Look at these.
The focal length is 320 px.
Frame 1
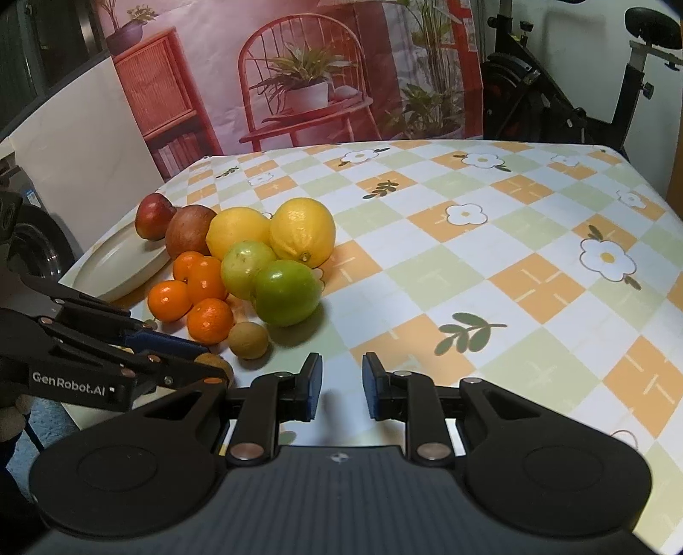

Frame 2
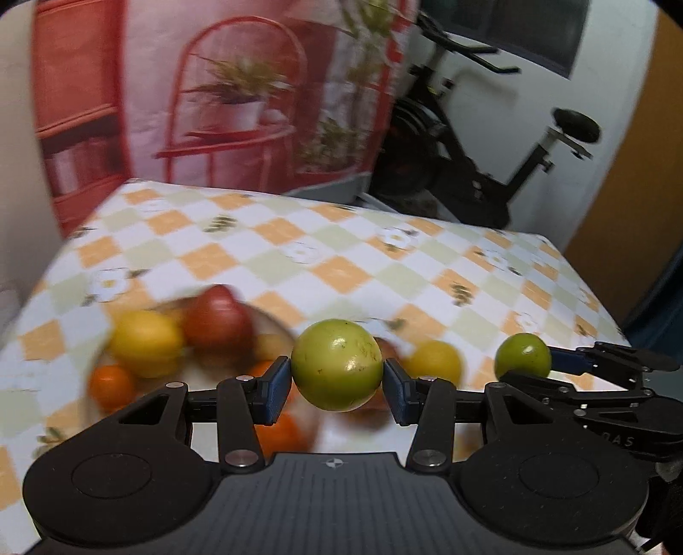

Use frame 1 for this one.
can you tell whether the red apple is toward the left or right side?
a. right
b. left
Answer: b.
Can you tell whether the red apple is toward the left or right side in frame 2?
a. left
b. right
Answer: a.
